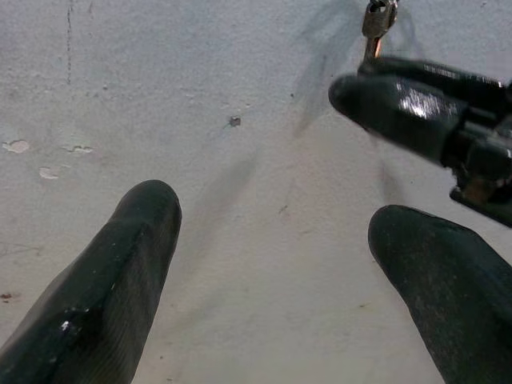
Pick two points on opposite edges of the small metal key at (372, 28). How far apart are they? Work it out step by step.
True size ≈ 1.6 cm
Opposite edges: (362, 26), (386, 31)
Size in pixels = √((386 − 362)² + (31 − 26)²) = 25 px
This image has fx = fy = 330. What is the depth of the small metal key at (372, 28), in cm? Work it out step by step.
Distance = focal length × true size / size in pixels = 330 × 1.6 / 25 = 21.1 cm
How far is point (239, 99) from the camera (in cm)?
21.9
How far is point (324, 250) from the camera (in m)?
0.29
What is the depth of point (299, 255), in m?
0.29
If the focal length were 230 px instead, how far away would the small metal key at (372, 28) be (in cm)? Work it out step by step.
Distance = focal length × true size / size in pixels = 230 × 1.6 / 25 = 14.7 cm
